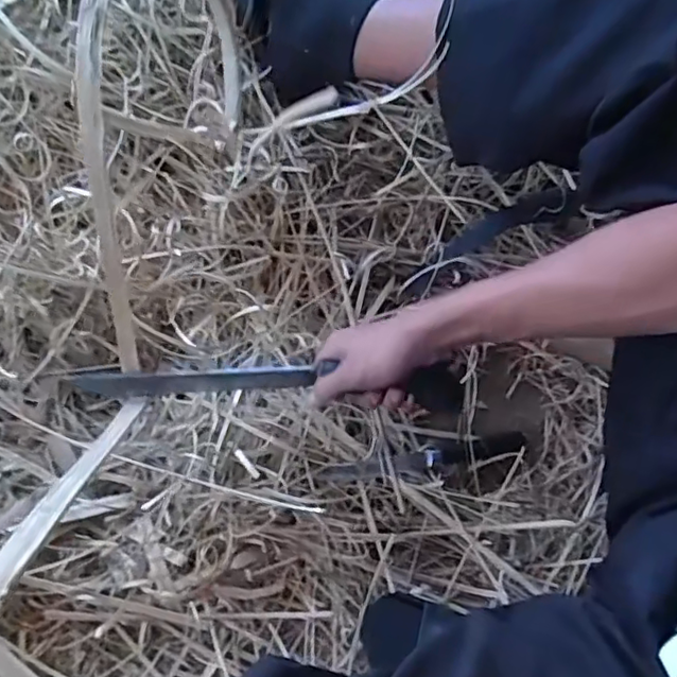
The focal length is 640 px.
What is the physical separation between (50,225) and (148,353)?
0.511ft

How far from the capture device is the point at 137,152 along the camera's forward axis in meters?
0.644

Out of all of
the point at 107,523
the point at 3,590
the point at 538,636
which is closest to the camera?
the point at 3,590

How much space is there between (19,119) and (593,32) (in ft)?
1.679

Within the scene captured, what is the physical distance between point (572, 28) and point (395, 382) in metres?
0.299

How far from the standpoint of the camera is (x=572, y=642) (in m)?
0.388

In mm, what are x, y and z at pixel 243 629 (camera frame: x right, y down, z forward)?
(-90, 274, 592)

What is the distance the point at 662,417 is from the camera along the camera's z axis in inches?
18.59

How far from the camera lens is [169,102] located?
2.157 ft

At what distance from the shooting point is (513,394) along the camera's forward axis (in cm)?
69.2

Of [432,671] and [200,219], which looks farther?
[200,219]

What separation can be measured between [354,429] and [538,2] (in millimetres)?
398

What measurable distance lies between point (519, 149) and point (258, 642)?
49.8 centimetres

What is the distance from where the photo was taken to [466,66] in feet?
1.833

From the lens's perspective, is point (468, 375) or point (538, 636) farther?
point (468, 375)

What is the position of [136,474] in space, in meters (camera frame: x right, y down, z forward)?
(-0.197, 0.133, 0.611)

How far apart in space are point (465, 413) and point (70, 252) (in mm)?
430

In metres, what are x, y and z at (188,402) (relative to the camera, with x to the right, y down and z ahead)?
(-0.149, 0.064, 0.624)

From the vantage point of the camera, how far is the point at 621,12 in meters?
0.461

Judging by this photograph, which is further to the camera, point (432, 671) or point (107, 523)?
point (107, 523)

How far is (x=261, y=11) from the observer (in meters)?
0.655

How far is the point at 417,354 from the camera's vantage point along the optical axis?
0.524m

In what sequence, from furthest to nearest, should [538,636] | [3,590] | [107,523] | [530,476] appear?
[530,476] → [107,523] → [538,636] → [3,590]
